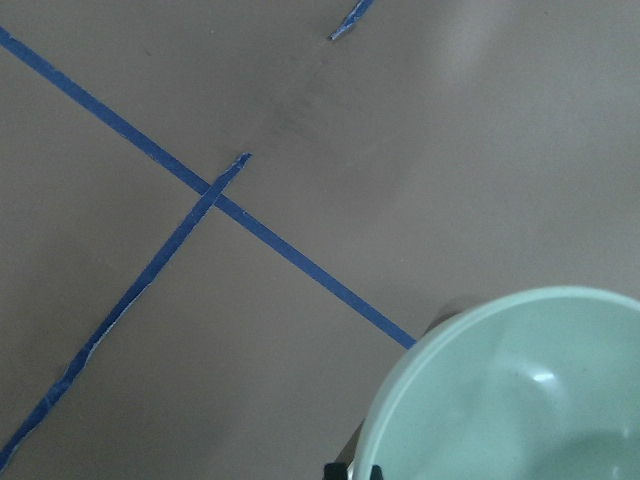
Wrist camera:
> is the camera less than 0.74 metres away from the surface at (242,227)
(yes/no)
yes
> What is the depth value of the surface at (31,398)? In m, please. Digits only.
0.317
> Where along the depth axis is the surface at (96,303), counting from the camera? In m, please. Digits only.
0.323
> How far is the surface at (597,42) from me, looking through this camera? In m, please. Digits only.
0.392
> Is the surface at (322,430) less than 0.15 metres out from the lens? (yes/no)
no
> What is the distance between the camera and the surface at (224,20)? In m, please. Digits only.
0.336
